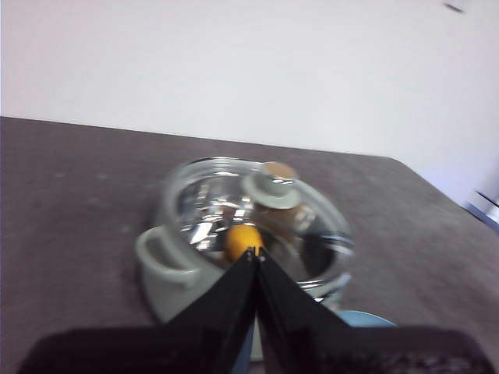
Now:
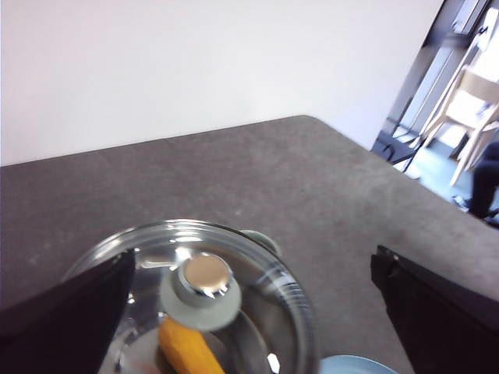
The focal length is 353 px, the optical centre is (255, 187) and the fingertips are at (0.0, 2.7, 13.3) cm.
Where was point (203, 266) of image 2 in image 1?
[278, 167]
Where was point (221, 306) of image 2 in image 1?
[282, 198]
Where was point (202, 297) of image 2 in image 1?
[273, 182]
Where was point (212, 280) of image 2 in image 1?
[283, 175]
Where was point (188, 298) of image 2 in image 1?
[264, 183]
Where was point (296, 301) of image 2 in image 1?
[343, 244]
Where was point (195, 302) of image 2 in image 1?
[267, 186]
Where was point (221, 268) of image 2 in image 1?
[290, 172]
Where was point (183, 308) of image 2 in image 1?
[257, 191]
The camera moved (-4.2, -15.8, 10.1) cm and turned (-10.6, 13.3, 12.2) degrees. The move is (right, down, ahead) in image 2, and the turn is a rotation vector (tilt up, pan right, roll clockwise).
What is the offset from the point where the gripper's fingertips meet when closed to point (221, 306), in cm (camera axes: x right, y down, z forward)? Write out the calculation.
In image 1: (282, 198)
Lens distortion: small
Without the rotation = (282, 198) rotated by (10.6, -13.3, -12.2) degrees = (194, 135)
Parallax in y = 135 - 306 = -171 px
Pixels from centre = 135 - 187 = -52 px
Depth = (focal length * move down - pixels from centre * move ahead) / parallax = (353 * (-15.8) - (-52) * 10.1) / (-171) = (-5577.4 - (-525.2)) / (-171) = -5052.2 / (-171) = 29.5 cm
Right of the camera = (x - centre x) * depth / focal length = (221 - 255) * 29.5 / 353 = -2.8 cm
Down from the camera = (y - centre y) * depth / focal length = (306 - 187) * 29.5 / 353 = 9.9 cm
From the fingertips = (right, down, depth) - fingertips = (-2.8, 9.9, 29.5) - (0.0, 2.7, 13.3) = (-2.8, 7.2, 16.2) cm
Would the fingertips close on that exact spot? no
